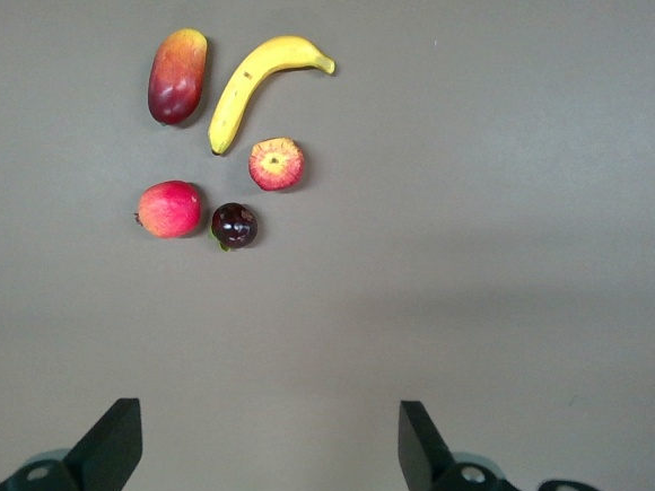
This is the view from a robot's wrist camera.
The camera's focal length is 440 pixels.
1. What would you say the width of the apple at pixel (277, 157) is? Report lengths in inches. Leave out the unit.
2.6
2. Give me the range from the camera to the banana. Report lengths in inches. Leave out the unit.
21.3
3. Find the distance between the apple at pixel (277, 157) and the camera. Report lengths in inches. Leave out the unit.
20.9
